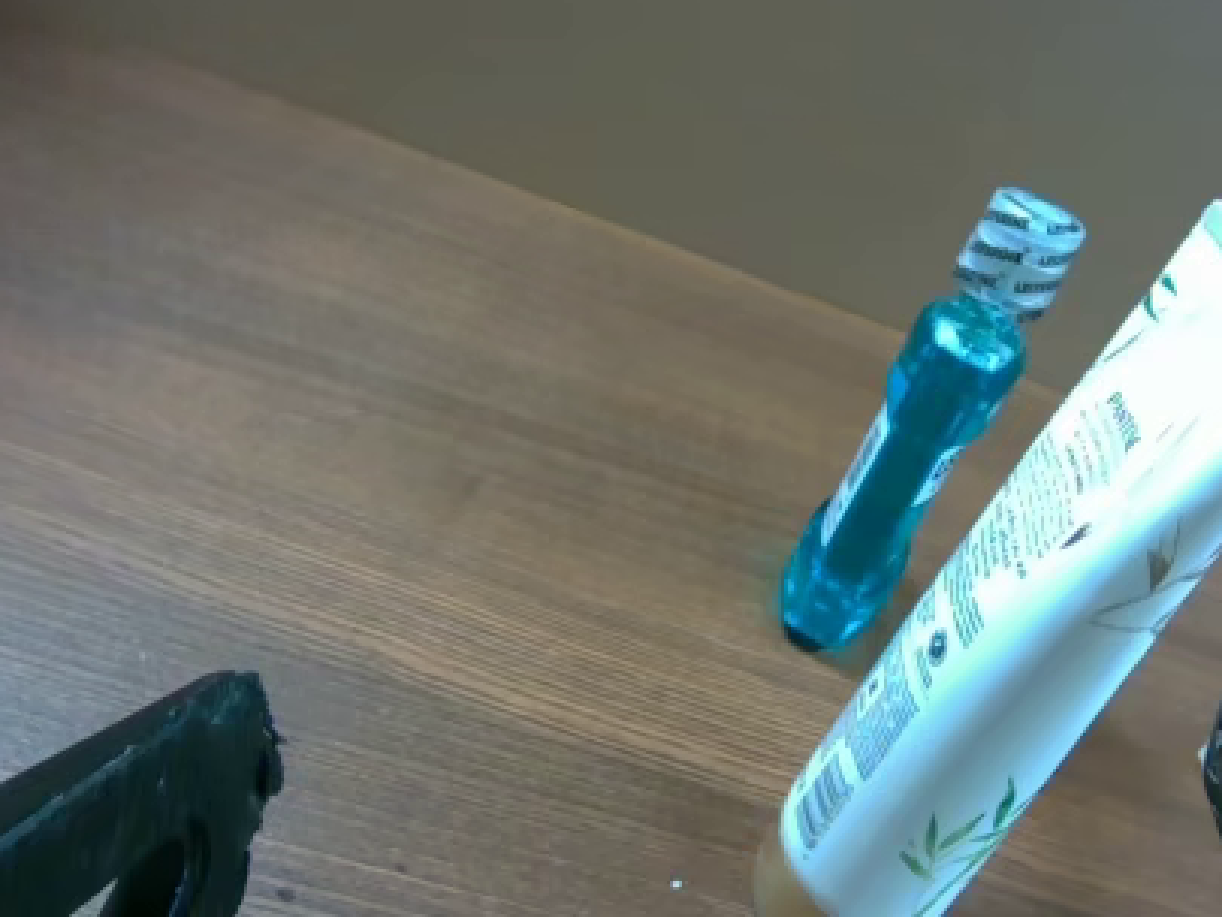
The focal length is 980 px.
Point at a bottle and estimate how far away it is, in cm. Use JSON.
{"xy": [961, 360], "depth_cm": 30.3}
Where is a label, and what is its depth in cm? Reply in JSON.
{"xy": [879, 429], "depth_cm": 33.2}
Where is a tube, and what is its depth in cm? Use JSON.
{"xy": [1196, 405], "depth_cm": 17.5}
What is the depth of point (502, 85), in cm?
59.0
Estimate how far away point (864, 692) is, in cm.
23.9
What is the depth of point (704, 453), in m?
0.443
